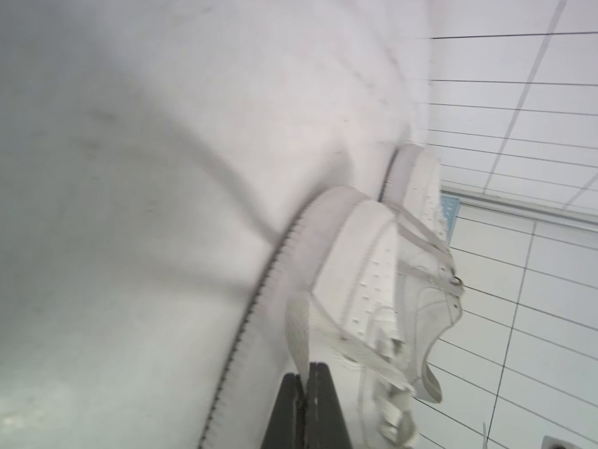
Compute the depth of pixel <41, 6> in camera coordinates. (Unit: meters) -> 0.055 m
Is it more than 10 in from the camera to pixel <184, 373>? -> no
